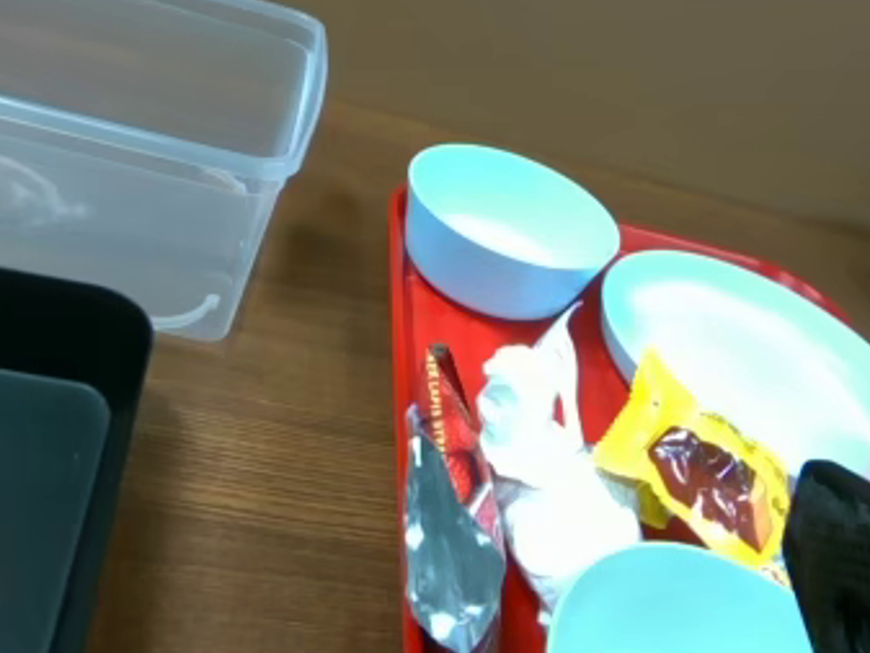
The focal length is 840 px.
Operator: Left or right of the gripper: the bowl at (664, 605)?
[a] right [b] left
Robot: a
Operator: Is the bowl at (664, 605) beyond where the jaws end up after a 20 cm advance along their pointing direction?
[a] No [b] Yes
Robot: a
Operator: Using the camera on the wrist, should the hand be nudged up or down to point right at the bowl at (664, 605)?
[a] down [b] up
Robot: a
